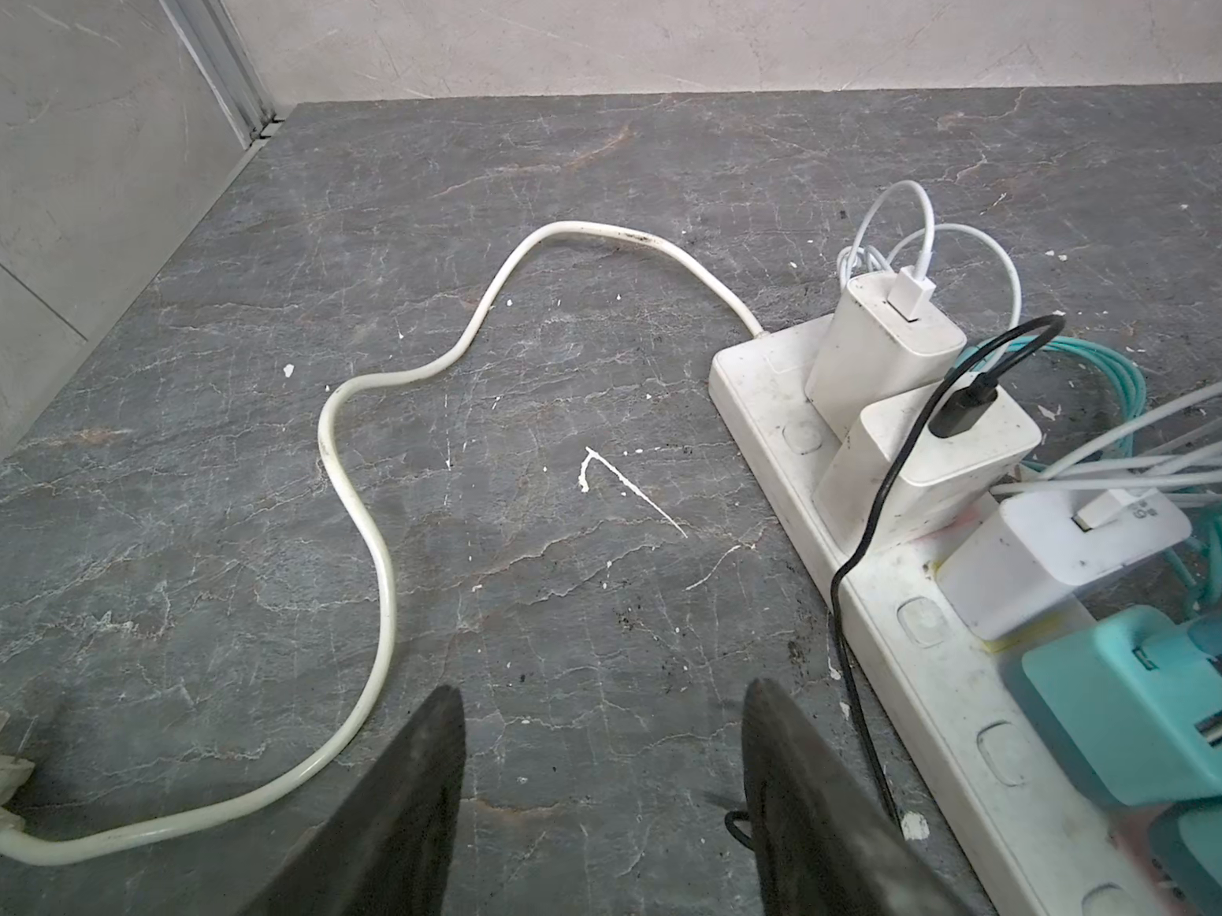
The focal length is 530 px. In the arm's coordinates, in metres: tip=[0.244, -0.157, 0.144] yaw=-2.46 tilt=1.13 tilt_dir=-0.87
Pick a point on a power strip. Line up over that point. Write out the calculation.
Power strip: pixel (1057, 862)
Going straight down, the gripper lands at: (615, 794)
Gap right in the picture ~ 0.132 m
Gap up in the picture ~ -0.020 m
Picture right, in the arm's axes = (cos(yaw), sin(yaw)) = (cos(-2.46), sin(-2.46)) = (-0.777, -0.630)
Picture up, in the arm's axes = (-sin(yaw), cos(yaw)) = (0.630, -0.777)
Move = gap right * picture right + gap up * picture up = 0.132 * (-0.777, -0.630) + (-0.020) * (0.630, -0.777) = (-0.115, -0.068) m
Target = tip + move = (0.244, -0.157) + (-0.115, -0.068) = (0.129, -0.225) m
Distance to move = sqrt((-0.115)**2 + (-0.068)**2) = 0.134 m
Already lined up (within 0.02 m)? 0.134 >= 0.02, so no
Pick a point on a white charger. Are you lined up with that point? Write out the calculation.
White charger: pixel (1031, 556)
Going straight down, the gripper lands at: (615, 794)
Gap right in the picture ~ 0.128 m
Gap up in the picture ~ 0.048 m
Picture right, in the arm's axes = (cos(yaw), sin(yaw)) = (cos(-2.46), sin(-2.46)) = (-0.777, -0.630)
Picture up, in the arm's axes = (-sin(yaw), cos(yaw)) = (0.630, -0.777)
Move = gap right * picture right + gap up * picture up = 0.128 * (-0.777, -0.630) + 0.048 * (0.630, -0.777) = (-0.069, -0.118) m
Target = tip + move = (0.244, -0.157) + (-0.069, -0.118) = (0.175, -0.275) m
Distance to move = sqrt((-0.069)**2 + (-0.118)**2) = 0.137 m
Lined up (within 0.02 m)? 0.137 >= 0.02, so no
